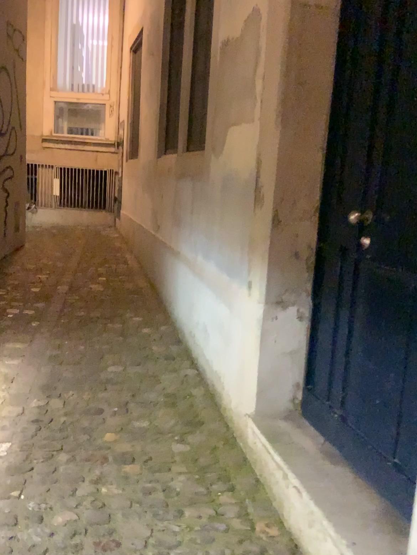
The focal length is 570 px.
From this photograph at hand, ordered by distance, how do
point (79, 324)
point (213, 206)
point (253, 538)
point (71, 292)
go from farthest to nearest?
1. point (71, 292)
2. point (79, 324)
3. point (213, 206)
4. point (253, 538)

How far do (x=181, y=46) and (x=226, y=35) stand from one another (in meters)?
1.69

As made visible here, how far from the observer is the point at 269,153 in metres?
2.17

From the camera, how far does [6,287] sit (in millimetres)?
4184

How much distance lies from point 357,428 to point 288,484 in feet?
0.99

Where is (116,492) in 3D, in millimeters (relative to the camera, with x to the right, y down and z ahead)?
(-322, 756, 2001)

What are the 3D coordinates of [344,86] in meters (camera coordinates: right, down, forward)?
(0.50, -0.70, 2.08)

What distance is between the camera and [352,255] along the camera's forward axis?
2031 mm

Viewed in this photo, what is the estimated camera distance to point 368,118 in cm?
192

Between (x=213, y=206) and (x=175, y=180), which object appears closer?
(x=213, y=206)

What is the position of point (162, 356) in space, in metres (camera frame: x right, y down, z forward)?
(-0.26, 0.45, 3.23)

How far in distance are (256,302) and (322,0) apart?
1.15 m

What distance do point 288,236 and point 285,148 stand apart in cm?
34

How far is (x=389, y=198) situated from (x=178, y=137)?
2787 mm

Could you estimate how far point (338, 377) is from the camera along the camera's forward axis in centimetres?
211

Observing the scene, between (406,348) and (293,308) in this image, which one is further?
(293,308)

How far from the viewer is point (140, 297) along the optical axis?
4.25 metres

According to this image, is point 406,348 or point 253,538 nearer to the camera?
point 406,348

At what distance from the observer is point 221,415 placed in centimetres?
262

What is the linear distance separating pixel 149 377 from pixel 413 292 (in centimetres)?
164

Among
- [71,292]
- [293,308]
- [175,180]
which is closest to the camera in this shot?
[293,308]

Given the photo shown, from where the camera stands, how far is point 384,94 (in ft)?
5.95

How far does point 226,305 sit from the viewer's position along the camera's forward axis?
2630 millimetres
